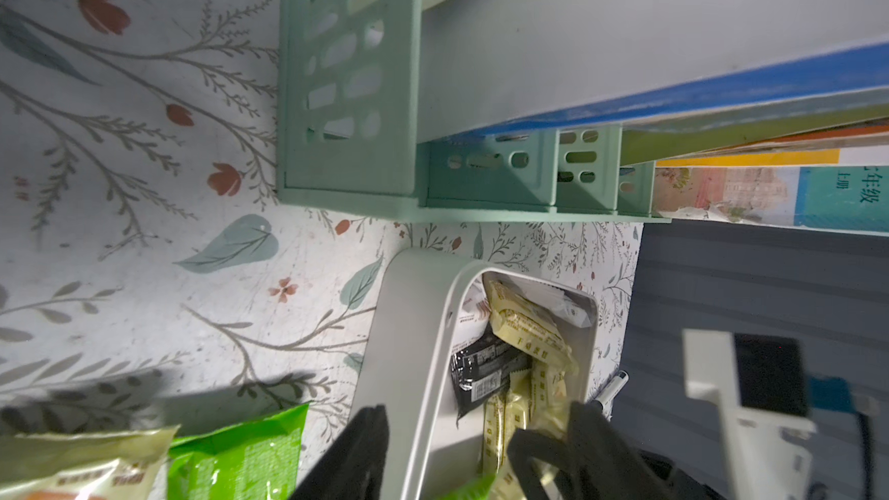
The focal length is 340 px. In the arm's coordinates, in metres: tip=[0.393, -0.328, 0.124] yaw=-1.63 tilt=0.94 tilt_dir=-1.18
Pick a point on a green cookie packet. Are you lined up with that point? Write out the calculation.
Green cookie packet: pixel (234, 467)
Going straight down, the gripper lands at: (300, 327)
Offset right in the picture ≈ -0.033 m
Offset up in the picture ≈ -0.040 m
Picture right, in the arm's axes = (cos(yaw), sin(yaw)) = (cos(-1.63), sin(-1.63)) = (-0.059, -0.998)
Picture up, in the arm's axes = (-sin(yaw), cos(yaw)) = (0.998, -0.059)
Move = offset right × picture right + offset up × picture up = -0.033 × (-0.059, -0.998) + (-0.040) × (0.998, -0.059) = (-0.038, 0.035) m
Target = tip + move = (0.393, -0.328) + (-0.038, 0.035) = (0.355, -0.293) m
Length of the move = √((-0.038)² + 0.035²) = 0.052 m
Lined up (within 0.02 m)? 0.052 ≥ 0.02, so no
